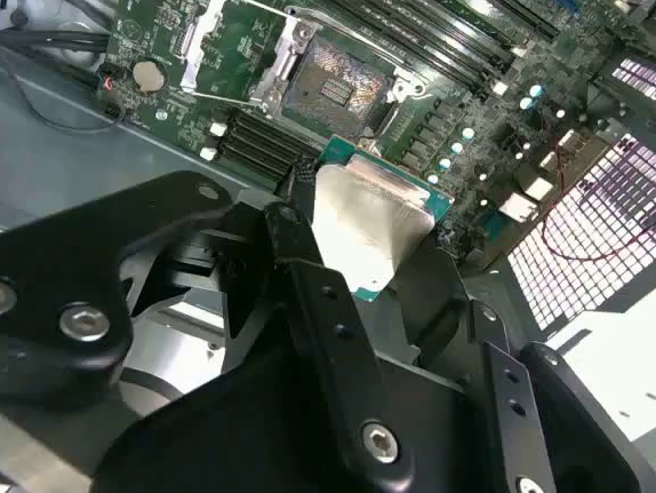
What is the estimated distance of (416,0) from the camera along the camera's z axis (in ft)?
0.874

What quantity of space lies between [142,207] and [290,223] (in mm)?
34

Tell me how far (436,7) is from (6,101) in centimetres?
26.7

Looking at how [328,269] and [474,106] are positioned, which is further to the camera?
[474,106]

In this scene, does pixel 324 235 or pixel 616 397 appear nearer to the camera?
pixel 324 235

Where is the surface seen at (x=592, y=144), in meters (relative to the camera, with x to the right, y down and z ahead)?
(0.174, -0.067, 0.293)

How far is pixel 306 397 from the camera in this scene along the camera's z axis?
0.071 m

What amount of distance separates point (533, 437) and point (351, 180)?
9.0 cm

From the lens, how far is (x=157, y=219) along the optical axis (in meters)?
0.087

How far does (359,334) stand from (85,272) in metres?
0.045

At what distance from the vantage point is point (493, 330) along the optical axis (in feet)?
0.360

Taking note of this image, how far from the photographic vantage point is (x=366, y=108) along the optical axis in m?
0.304

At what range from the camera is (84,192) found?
0.821 ft

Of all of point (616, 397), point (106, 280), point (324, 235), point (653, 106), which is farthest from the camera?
point (616, 397)

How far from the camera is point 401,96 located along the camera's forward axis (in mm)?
300

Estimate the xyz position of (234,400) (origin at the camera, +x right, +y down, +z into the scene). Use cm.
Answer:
(-1.4, 2.3, 6.7)

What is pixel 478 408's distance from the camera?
0.270 ft

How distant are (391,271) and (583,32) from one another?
0.231m

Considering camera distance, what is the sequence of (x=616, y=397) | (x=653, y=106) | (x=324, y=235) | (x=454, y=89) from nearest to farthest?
(x=324, y=235) → (x=653, y=106) → (x=454, y=89) → (x=616, y=397)

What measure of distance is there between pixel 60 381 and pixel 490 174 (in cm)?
32.2

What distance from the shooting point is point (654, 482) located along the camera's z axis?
85 mm

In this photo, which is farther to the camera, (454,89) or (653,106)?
(454,89)

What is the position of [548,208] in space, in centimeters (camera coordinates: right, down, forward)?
(15.1, -2.6, 30.8)
